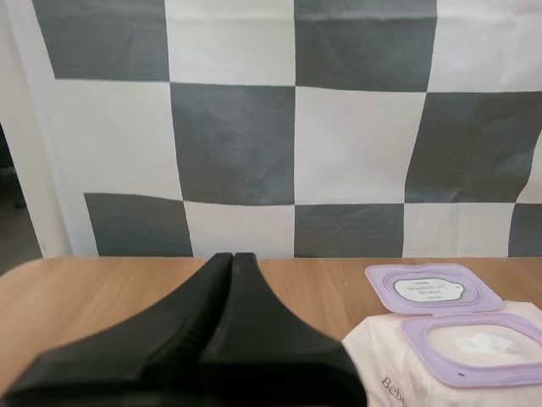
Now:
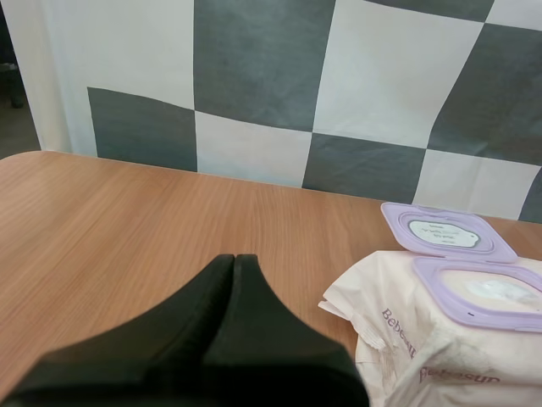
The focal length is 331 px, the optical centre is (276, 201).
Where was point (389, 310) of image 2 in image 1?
[388, 378]
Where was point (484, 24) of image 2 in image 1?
[427, 93]
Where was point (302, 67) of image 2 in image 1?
[276, 149]
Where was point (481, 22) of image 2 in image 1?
[423, 92]
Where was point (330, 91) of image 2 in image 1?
[305, 166]
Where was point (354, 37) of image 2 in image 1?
[317, 118]
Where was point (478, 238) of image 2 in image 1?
[463, 288]
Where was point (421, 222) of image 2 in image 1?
[406, 281]
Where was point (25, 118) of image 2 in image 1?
[27, 216]
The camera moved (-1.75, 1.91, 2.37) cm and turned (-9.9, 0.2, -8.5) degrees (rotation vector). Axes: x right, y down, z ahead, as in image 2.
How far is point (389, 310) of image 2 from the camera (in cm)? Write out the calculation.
Match in image 1: (388, 378)
Lens distortion: small
With the camera's turn undone = (388, 378) rotated by (9.9, -0.2, 8.5) degrees = (357, 323)
Shift in x = 357 - 389 = -32 px
Pixels from centre = 357 - 276 = 81 px
Depth = (focal length * move right - pixels from centre * move ahead) / shift = (331 * (-1.75) - 81 * 2.37) / (-32) = (-579.25 - 191.97) / (-32) = -771.22 / (-32) = 24.1 cm
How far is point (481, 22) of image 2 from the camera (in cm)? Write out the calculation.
Match in image 1: (423, 92)
Lens distortion: small
With the camera's turn undone = (423, 92) rotated by (9.9, -0.2, 8.5) degrees = (452, 50)
Shift in x = 452 - 481 = -29 px
Pixels from centre = 452 - 276 = 176 px
Depth = (focal length * move right - pixels from centre * move ahead) / shift = (331 * (-1.75) - 176 * 2.37) / (-29) = (-579.25 - 417.12) / (-29) = -996.37 / (-29) = 34.4 cm
